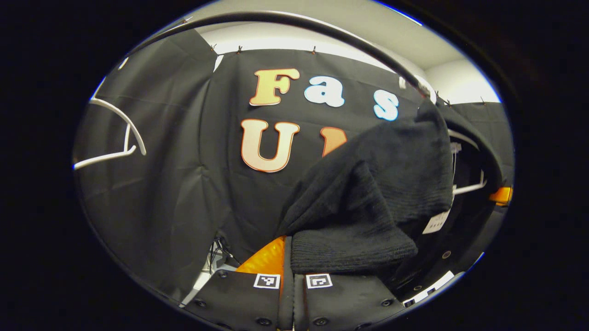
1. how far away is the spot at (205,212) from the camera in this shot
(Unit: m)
Depth: 0.778 m.
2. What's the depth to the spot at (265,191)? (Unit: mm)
The depth is 821 mm.
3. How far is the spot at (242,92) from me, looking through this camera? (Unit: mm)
I'd say 763 mm.
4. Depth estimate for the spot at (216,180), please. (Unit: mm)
Close to 819 mm.
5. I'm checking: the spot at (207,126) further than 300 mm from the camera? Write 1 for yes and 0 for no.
1
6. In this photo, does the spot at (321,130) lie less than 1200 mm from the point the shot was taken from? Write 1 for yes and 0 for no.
1
